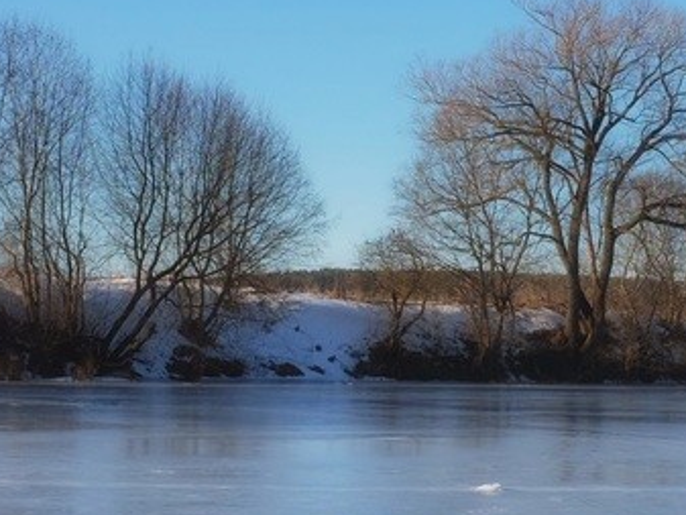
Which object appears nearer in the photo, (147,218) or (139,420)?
(139,420)

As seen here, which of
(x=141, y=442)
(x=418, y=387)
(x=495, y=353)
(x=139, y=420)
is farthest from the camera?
(x=495, y=353)

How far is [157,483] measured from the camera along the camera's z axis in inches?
359

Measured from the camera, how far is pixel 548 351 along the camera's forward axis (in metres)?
35.9

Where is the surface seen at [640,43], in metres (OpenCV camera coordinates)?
(7.38, -5.31, 35.45)

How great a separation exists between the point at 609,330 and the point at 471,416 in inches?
790

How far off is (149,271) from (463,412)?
13322 millimetres

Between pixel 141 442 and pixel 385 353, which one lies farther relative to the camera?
pixel 385 353

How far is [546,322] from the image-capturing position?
38714 mm

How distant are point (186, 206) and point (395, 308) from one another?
6.18 metres

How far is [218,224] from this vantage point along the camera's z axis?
31.1m

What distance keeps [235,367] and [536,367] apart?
26.1 ft

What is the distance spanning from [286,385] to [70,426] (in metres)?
14.7

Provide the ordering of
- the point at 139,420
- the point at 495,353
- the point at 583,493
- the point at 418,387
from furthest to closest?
the point at 495,353 → the point at 418,387 → the point at 139,420 → the point at 583,493

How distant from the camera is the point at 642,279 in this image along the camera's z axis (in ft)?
125

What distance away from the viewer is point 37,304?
30827mm

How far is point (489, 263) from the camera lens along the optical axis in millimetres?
34903

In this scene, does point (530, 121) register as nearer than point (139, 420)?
No

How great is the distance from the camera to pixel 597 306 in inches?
1421

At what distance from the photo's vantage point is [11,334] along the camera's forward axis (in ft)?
103

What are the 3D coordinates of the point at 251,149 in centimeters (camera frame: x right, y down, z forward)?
(-199, -235, 3148)

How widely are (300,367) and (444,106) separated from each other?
292 inches

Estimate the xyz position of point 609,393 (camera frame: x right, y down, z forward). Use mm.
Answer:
(5108, 2611, 27167)
